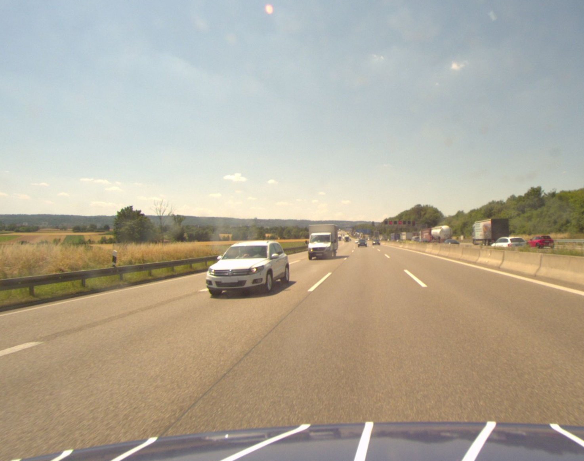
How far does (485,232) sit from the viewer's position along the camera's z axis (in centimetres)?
4947

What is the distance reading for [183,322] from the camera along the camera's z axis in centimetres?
851

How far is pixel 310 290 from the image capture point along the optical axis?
39.3 feet

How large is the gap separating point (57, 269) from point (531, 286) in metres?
18.8

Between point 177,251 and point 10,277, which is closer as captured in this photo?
point 10,277

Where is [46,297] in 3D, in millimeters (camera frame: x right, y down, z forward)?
(-7441, 2166, 13395)

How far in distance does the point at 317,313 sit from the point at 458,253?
17378mm

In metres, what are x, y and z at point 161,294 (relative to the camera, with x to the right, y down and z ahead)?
(-4.27, 2.27, 13.79)

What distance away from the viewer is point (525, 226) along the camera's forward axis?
7017 cm

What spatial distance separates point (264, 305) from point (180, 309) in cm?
224

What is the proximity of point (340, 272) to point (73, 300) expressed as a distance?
1051 centimetres

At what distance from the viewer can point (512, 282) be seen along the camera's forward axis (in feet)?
34.8

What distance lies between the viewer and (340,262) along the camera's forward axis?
25656mm

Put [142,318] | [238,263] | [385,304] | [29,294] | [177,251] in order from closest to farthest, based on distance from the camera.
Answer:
[385,304]
[142,318]
[238,263]
[29,294]
[177,251]

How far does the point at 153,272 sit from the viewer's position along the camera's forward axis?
20627 millimetres

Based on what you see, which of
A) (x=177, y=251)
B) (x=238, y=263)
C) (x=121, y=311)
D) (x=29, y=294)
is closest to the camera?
(x=121, y=311)

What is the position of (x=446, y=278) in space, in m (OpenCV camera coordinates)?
(6.13, 1.87, 13.14)

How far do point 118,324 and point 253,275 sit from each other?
345cm

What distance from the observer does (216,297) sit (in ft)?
38.3

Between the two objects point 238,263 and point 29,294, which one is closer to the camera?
point 238,263

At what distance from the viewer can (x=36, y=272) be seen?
56.0 feet

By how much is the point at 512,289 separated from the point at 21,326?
12.4 meters

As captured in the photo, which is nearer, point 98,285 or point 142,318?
point 142,318
